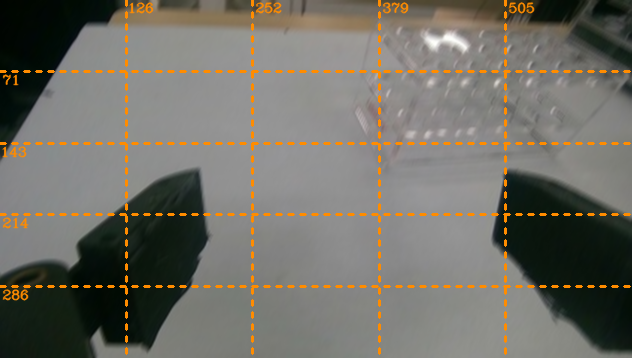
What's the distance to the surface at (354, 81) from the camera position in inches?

Approximately 12.2 inches.

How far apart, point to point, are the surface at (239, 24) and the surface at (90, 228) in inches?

Approximately 12.8 inches.

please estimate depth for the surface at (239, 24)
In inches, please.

Approximately 16.0 inches.

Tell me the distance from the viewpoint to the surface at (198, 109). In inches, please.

Approximately 9.9 inches.

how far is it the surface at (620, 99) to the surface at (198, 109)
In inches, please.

Approximately 17.2 inches.

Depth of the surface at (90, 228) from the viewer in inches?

Approximately 6.7 inches.

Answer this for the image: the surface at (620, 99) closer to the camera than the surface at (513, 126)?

Nope.

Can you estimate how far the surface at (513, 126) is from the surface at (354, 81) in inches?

Approximately 5.6 inches.

